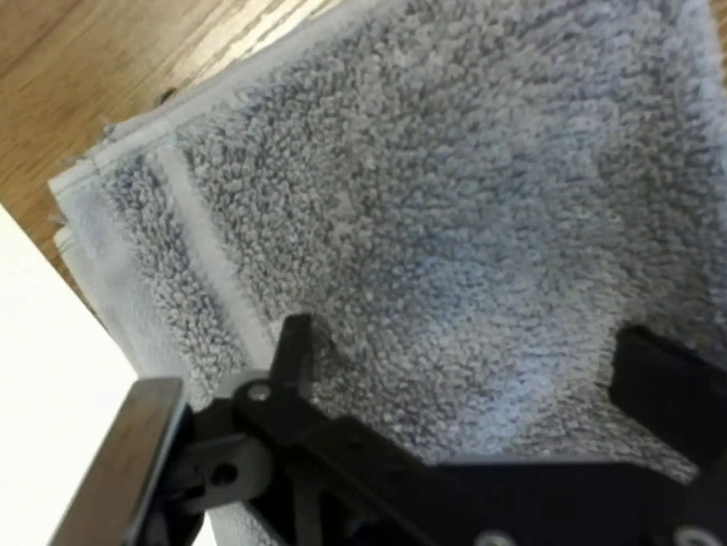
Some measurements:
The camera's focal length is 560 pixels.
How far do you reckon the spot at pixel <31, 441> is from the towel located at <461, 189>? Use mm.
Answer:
1324 millimetres
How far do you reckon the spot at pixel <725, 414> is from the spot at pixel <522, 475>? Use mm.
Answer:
39 millimetres
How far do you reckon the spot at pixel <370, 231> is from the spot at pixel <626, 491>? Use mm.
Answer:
97 millimetres
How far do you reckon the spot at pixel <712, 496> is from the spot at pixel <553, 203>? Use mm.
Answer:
89 millimetres
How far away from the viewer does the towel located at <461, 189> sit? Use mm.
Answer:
155 millimetres
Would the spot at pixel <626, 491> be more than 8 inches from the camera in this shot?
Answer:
no
